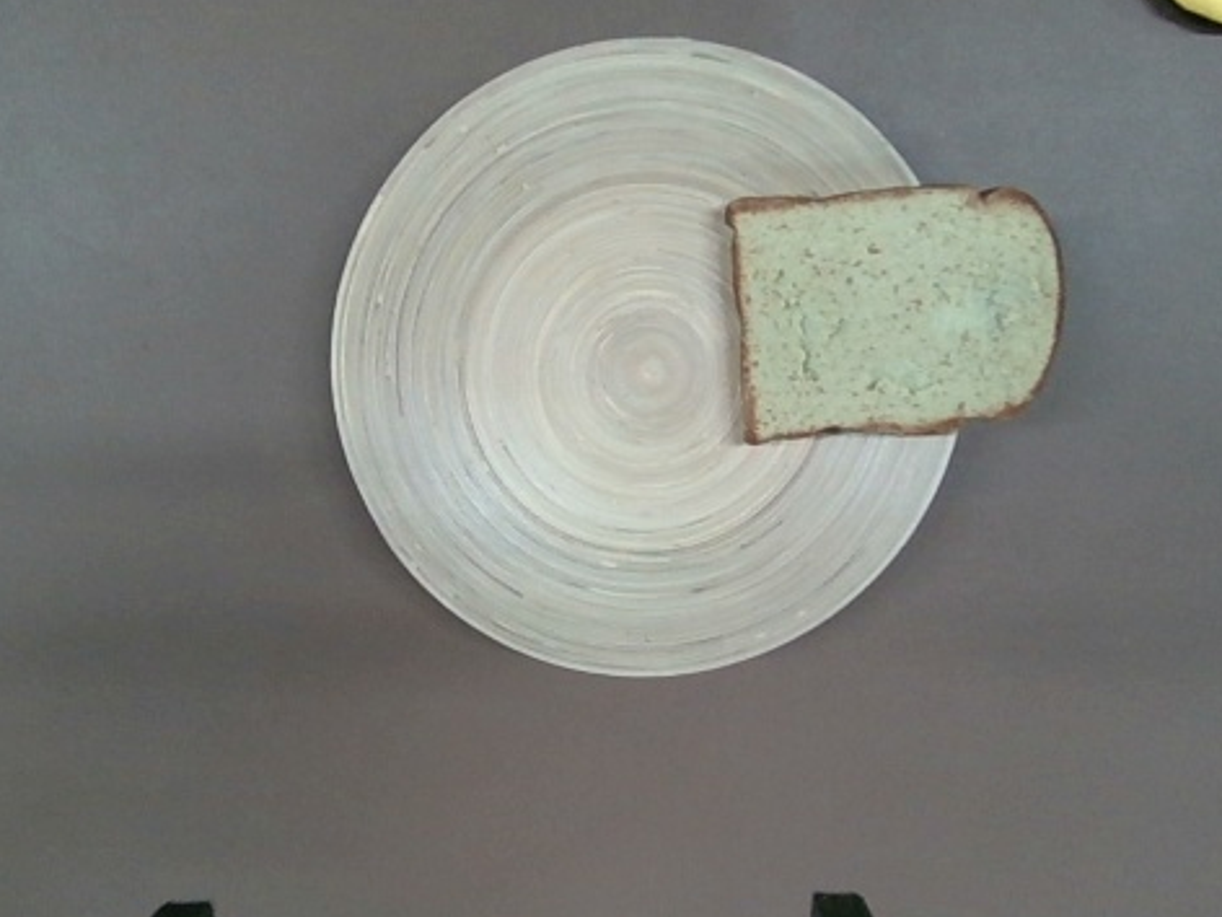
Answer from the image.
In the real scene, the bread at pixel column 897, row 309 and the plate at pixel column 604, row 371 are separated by 5.6 in, point to point.
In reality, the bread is 5.5 in wide.
